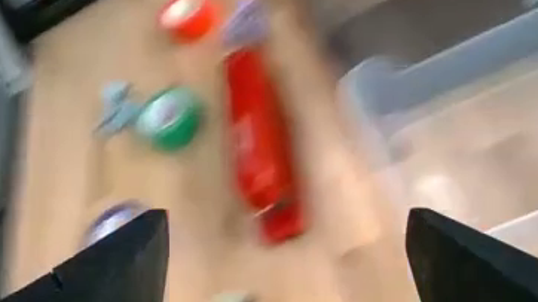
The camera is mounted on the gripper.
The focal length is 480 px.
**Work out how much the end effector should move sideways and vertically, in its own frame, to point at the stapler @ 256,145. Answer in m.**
left: 0.006, down: 0.071

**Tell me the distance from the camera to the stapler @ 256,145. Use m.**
0.359

